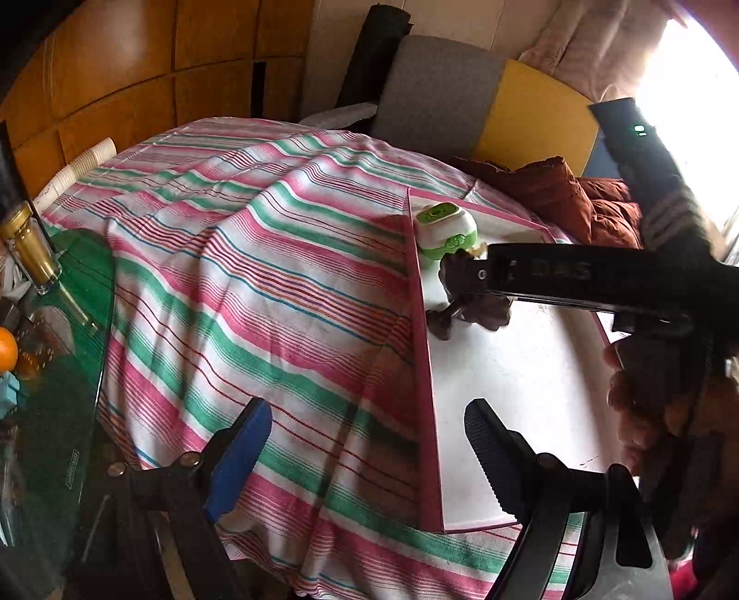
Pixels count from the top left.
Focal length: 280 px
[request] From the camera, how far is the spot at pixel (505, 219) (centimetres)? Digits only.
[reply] 28.9
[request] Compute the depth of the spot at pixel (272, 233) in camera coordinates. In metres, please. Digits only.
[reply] 0.245
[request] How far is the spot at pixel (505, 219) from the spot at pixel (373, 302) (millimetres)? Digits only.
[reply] 205
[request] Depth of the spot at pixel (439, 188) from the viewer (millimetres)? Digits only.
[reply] 345
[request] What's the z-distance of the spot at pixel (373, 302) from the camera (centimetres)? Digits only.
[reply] 21.0
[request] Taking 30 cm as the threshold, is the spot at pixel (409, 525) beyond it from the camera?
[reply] no
